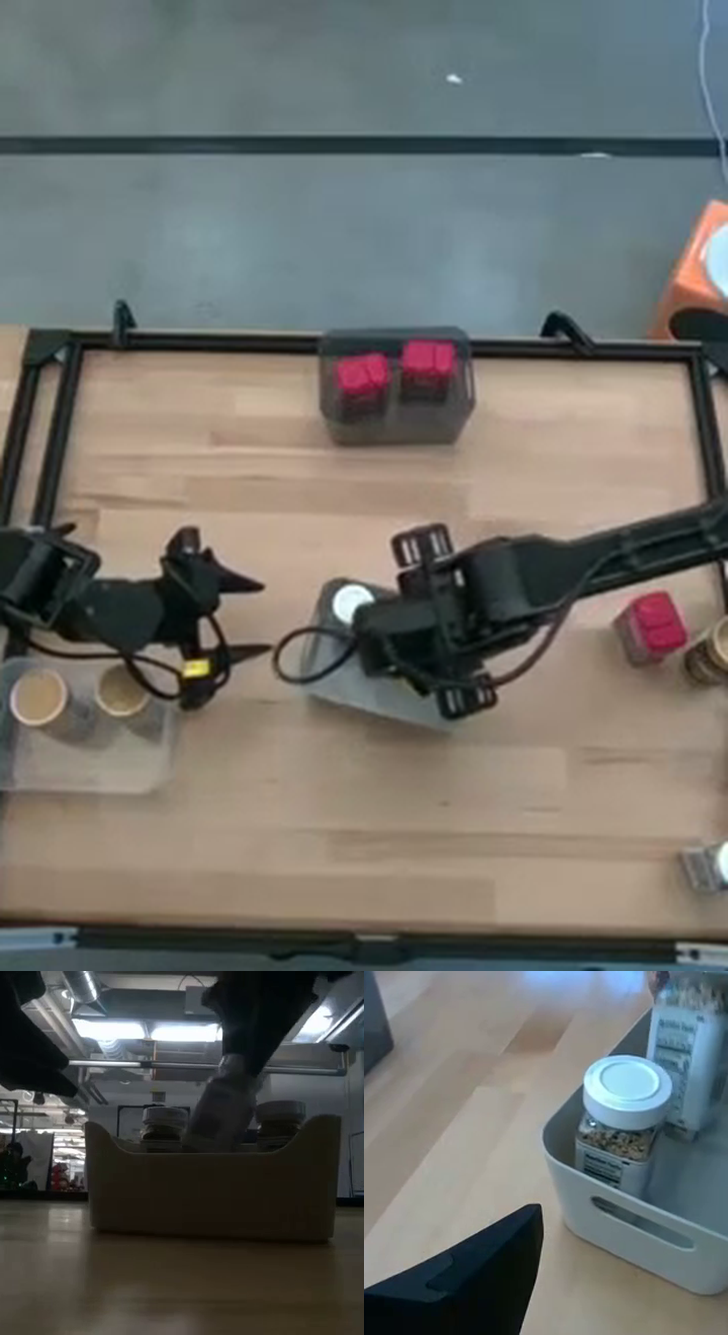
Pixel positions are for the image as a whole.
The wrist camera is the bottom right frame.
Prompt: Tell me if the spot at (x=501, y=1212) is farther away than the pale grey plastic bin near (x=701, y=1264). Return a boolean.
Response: True

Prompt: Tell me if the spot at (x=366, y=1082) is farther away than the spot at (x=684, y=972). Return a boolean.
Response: True

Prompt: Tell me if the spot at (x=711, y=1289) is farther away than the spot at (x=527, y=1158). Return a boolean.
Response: False

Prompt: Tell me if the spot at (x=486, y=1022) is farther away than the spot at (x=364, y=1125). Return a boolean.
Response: True

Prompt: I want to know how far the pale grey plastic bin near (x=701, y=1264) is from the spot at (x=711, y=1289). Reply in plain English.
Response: The Euclidean distance from the pale grey plastic bin near (x=701, y=1264) to the spot at (x=711, y=1289) measures 3.2 cm.

